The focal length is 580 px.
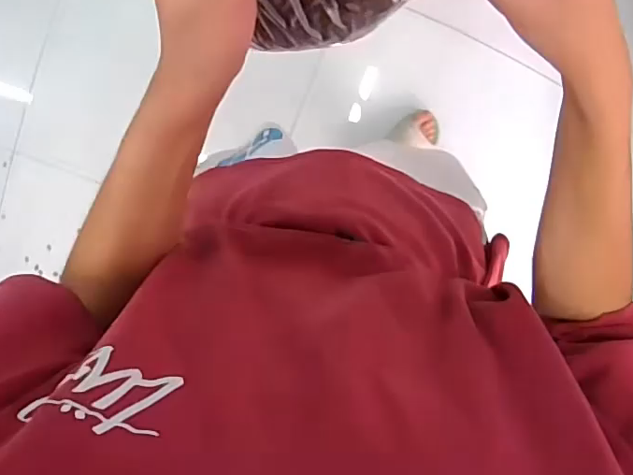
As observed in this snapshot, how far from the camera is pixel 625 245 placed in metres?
0.38

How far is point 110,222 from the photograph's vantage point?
36.8 cm

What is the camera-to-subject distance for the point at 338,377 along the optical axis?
1.046 ft

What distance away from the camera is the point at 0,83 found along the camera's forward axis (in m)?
1.60

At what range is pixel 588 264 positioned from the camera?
0.39 m

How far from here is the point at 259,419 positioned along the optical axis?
272 mm

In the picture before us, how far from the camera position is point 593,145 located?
314mm

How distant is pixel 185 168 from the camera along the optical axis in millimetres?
366

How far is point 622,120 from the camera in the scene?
1.007ft
